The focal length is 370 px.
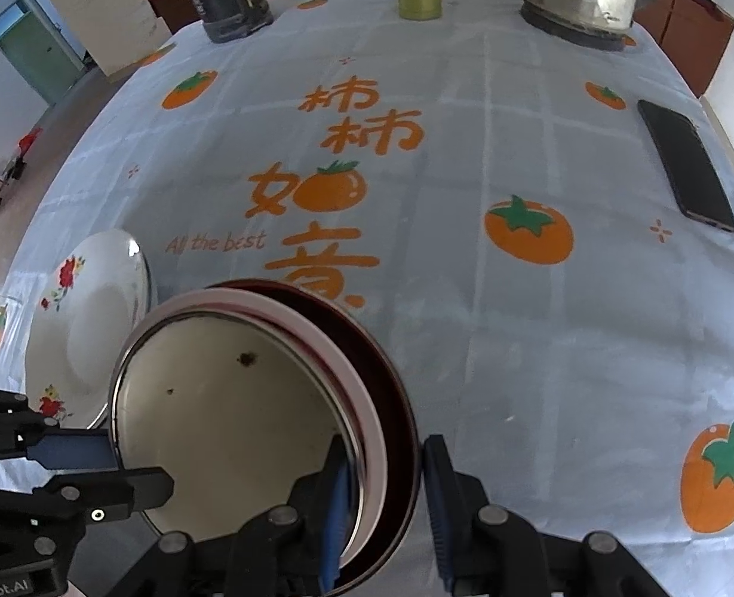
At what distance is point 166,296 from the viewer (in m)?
0.262

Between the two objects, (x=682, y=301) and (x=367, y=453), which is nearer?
(x=367, y=453)

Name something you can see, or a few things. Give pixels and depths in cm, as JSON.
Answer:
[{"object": "tablecloth", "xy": [515, 334], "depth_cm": 20.3}]

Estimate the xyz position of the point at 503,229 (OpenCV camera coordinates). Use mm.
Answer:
(91, -49, 234)

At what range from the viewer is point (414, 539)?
16.6 centimetres

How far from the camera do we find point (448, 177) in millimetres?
259

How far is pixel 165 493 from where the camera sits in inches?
4.62

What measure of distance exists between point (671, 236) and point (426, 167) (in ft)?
0.668

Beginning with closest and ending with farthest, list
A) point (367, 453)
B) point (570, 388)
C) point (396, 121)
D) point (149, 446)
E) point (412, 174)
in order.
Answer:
point (367, 453) → point (149, 446) → point (570, 388) → point (412, 174) → point (396, 121)

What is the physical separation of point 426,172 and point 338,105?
0.128m

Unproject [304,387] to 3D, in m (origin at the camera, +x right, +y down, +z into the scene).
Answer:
(-0.024, 0.034, 0.135)

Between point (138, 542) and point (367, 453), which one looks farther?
point (138, 542)

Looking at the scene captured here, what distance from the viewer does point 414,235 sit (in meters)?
0.242

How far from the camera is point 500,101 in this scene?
29.2 centimetres

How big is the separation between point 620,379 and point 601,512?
0.268 ft

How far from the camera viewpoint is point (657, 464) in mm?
153

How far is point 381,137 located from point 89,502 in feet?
1.003

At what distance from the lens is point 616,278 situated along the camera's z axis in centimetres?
20.6
